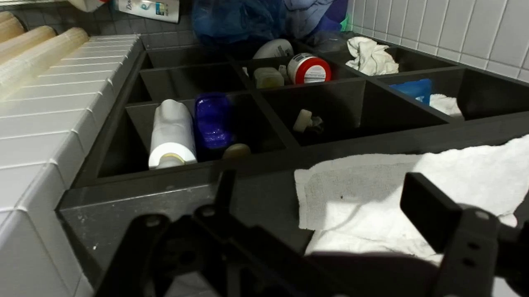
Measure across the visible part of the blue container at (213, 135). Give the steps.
Physical size ≈ 10.8 cm
Edge pixels: (212, 93), (214, 148)
Apparent size = sqrt((214 - 212)^2 + (148 - 93)^2) = 55 px
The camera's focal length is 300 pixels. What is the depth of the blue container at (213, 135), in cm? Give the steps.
Depth = focal length * physical size / apparent size = 300 * 10.8 / 55 = 58.9 cm
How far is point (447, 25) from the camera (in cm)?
74.0
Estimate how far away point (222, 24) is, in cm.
96.8
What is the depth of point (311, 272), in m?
0.075
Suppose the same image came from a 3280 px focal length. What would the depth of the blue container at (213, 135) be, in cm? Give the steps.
Depth = focal length * physical size / apparent size = 3280 * 10.8 / 55 = 644.1 cm
